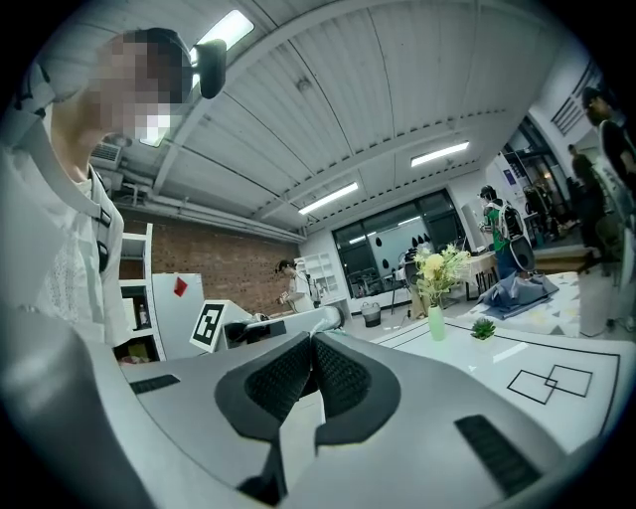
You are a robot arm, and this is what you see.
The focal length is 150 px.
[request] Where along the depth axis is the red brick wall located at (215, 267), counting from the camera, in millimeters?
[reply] 2194 mm
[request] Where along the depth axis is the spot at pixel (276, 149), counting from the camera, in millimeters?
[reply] 1705 mm
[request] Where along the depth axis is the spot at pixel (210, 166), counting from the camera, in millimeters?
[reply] 1574 mm
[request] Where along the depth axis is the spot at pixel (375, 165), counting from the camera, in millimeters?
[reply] 2435 mm
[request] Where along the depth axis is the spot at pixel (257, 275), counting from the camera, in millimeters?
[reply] 2952 mm
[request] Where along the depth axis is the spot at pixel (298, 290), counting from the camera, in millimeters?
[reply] 2060 mm
